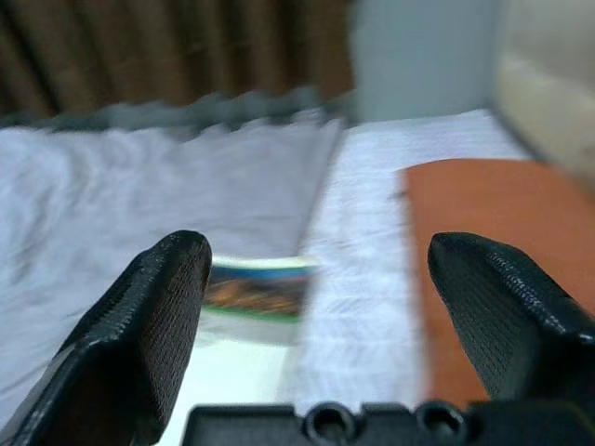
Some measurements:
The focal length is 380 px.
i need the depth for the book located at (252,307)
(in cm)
47.4 cm
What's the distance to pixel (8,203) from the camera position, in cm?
83.5 cm
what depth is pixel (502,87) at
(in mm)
838 mm
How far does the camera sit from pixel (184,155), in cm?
94.9 cm
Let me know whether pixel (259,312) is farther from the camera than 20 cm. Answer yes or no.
yes
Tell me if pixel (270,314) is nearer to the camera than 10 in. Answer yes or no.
no
